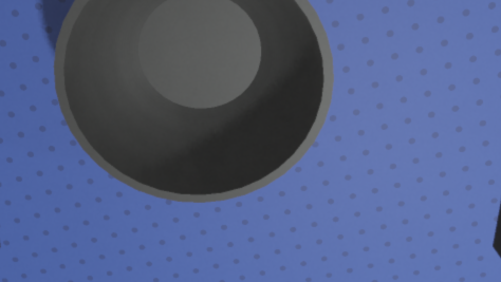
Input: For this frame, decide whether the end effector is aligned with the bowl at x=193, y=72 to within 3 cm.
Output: yep
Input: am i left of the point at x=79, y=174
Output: nope
